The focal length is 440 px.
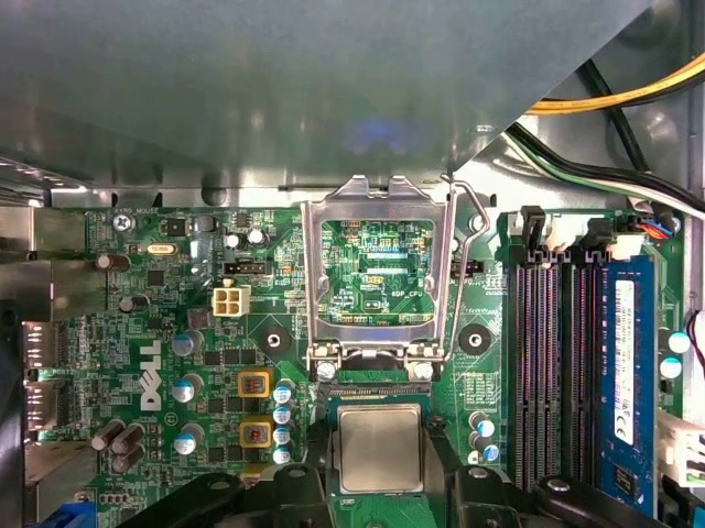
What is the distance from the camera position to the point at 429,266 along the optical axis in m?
0.163

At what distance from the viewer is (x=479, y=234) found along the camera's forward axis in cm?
16.2

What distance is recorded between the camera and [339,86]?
0.236 feet

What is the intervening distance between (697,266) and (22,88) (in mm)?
218

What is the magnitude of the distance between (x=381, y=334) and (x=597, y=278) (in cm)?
8.0

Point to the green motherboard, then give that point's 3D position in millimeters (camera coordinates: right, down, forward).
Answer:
[165, 329], at (-69, 22, 163)

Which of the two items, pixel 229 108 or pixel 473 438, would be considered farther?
pixel 473 438

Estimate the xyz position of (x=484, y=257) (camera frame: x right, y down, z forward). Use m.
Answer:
(0.050, -0.005, 0.164)

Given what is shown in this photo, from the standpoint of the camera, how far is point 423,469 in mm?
153

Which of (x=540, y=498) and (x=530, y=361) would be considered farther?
(x=530, y=361)

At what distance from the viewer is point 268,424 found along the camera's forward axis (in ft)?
0.510

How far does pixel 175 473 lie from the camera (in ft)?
0.536

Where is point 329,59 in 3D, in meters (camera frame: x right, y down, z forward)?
(-0.003, -0.030, 0.063)

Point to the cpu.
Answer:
(378, 447)

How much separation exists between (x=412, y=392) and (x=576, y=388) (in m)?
0.060

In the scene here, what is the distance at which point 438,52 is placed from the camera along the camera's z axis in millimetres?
60

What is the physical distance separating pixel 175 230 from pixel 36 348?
0.065 meters

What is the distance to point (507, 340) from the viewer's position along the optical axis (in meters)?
0.164

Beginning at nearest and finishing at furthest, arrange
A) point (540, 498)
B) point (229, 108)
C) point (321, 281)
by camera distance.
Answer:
point (229, 108) → point (540, 498) → point (321, 281)
